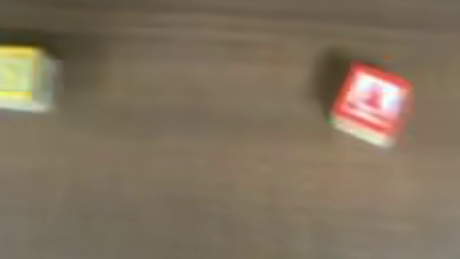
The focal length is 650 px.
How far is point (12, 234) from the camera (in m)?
0.387
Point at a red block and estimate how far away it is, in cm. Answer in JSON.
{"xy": [371, 100], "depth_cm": 33.8}
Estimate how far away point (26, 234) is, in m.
0.386
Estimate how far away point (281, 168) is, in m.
0.368
